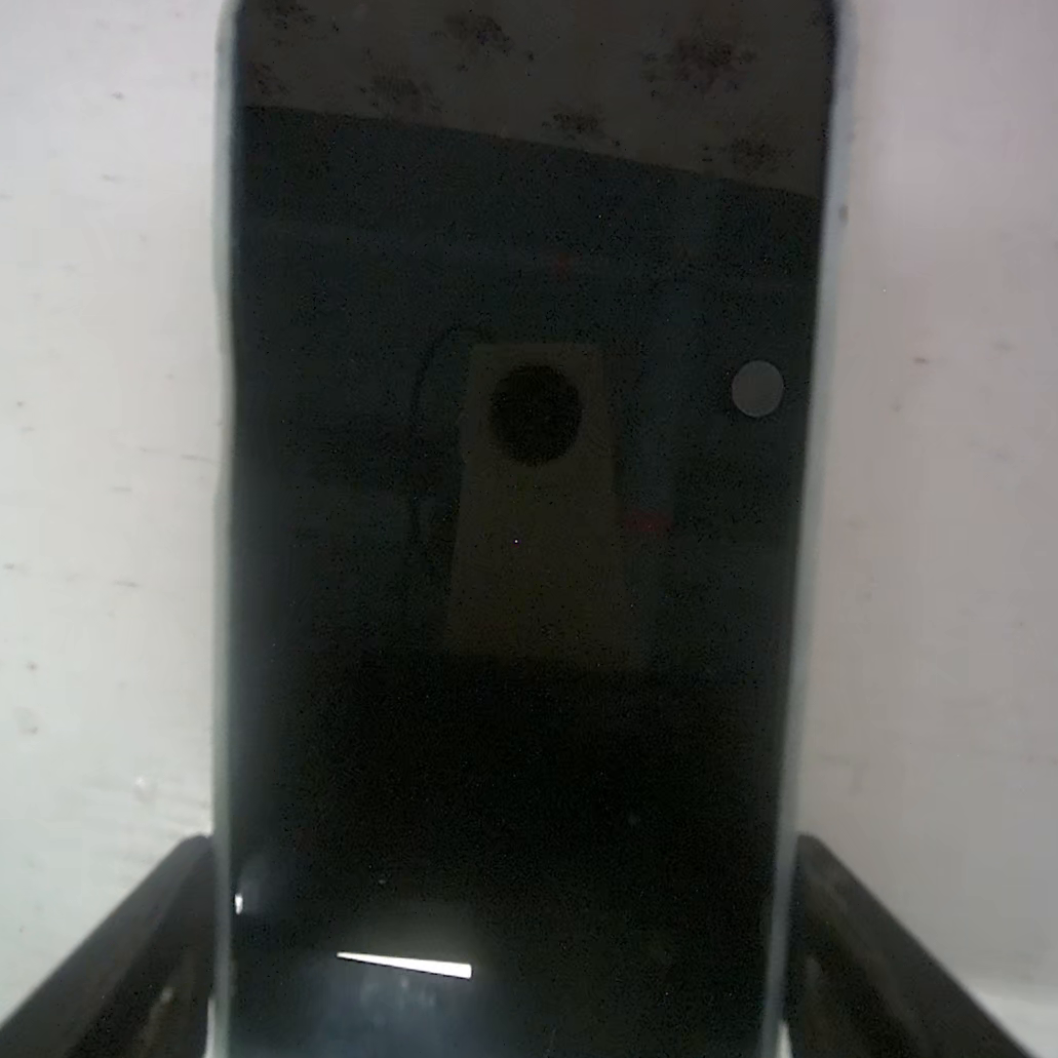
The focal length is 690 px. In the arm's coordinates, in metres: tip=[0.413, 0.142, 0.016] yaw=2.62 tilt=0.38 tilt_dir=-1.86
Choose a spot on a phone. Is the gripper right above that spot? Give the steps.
Phone: pixel (534, 120)
Where the gripper would land: (482, 871)
Error right in the picture ≈ 0.007 m
Error up in the picture ≈ 0.090 m
Picture right, in the arm's axes = (cos(yaw), sin(yaw)) = (cos(2.62), sin(2.62)) = (-0.867, 0.498)
Picture up, in the arm's axes = (-sin(yaw), cos(yaw)) = (-0.498, -0.867)
Move = error right · picture right + error up · picture up = 0.007 · (-0.867, 0.498) + 0.090 · (-0.498, -0.867) = (-0.051, -0.075) m
Goal = tip + move = (0.413, 0.142) + (-0.051, -0.075) = (0.362, 0.067) m
Distance to move = √((-0.051)² + (-0.075)²) = 0.091 m
Lined up (within 0.02 m)? 0.091 ≥ 0.02, so no
